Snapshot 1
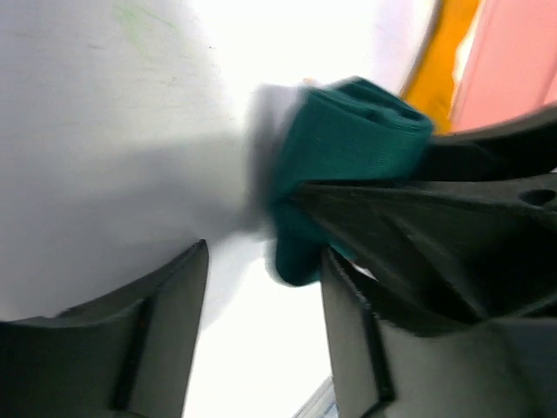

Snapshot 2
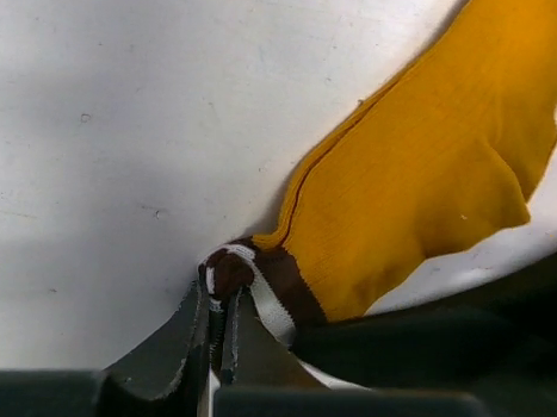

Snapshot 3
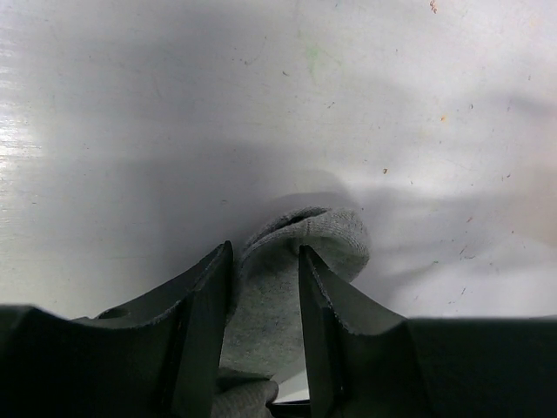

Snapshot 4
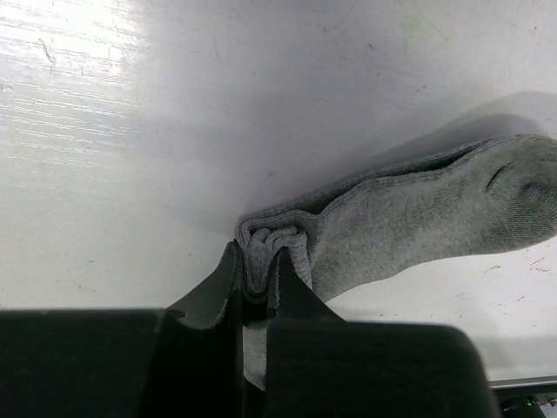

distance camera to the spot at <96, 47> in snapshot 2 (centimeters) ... 10.5
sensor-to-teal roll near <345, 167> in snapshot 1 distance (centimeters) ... 12.8
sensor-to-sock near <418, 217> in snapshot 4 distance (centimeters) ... 15.7
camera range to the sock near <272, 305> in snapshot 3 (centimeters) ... 18.0
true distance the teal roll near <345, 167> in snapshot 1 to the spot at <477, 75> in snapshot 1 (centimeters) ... 33.8
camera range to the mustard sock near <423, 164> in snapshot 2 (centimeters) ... 17.6
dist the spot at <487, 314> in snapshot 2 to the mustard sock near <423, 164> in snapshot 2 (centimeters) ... 5.8
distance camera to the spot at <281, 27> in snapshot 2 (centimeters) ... 13.0
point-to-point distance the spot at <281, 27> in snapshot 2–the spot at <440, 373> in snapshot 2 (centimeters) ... 12.5
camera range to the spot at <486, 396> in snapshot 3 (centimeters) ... 3.0
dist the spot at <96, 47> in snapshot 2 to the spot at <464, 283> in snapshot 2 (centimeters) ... 20.8
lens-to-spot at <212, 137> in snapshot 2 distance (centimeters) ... 13.1
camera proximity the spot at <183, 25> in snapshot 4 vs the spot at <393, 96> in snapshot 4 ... spot at <183, 25> in snapshot 4
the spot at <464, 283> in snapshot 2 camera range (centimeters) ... 24.3
